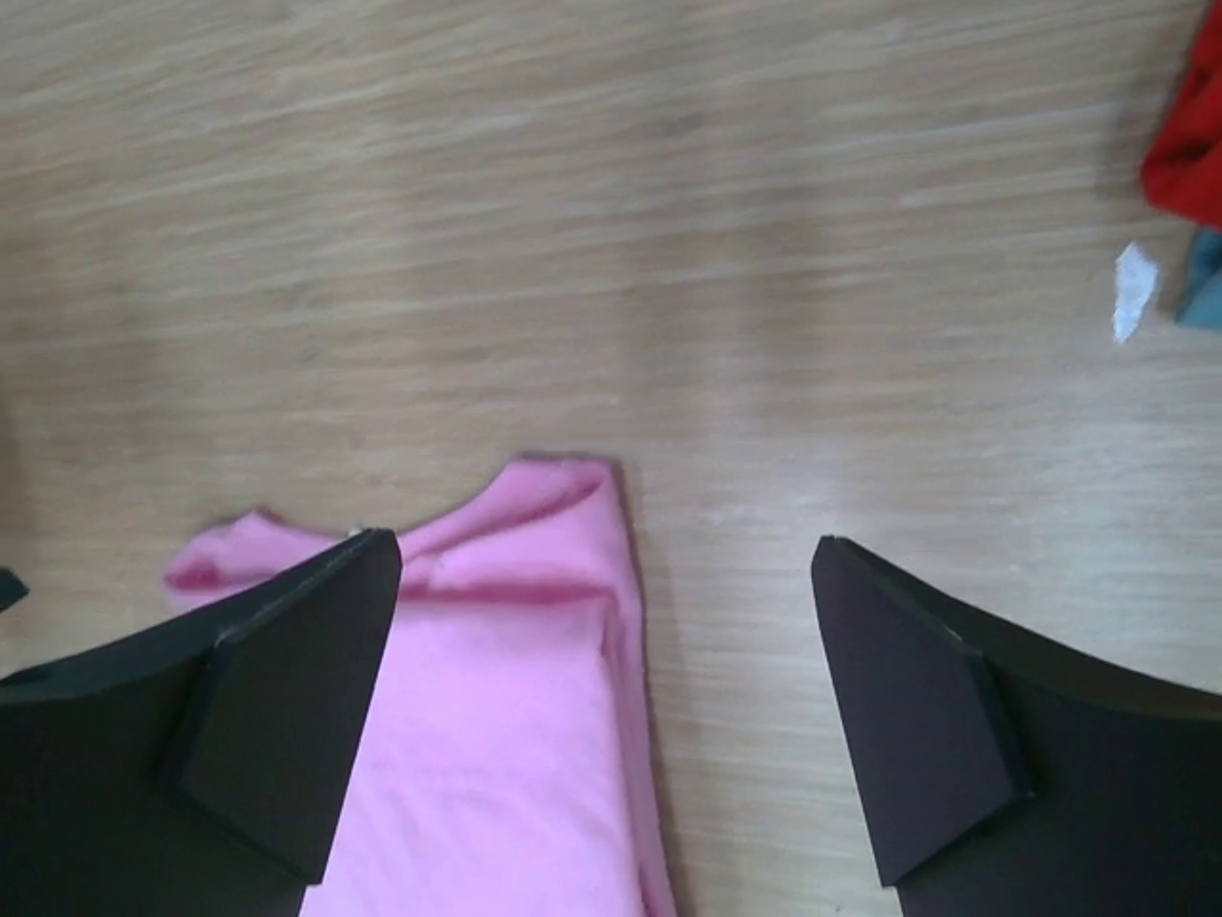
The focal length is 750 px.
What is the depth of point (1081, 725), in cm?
6.3
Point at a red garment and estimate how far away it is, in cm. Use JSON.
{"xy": [1180, 170], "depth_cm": 19.8}
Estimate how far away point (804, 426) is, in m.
0.264
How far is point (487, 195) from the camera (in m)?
0.283
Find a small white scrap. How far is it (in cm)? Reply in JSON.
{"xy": [1135, 268], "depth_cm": 22.2}
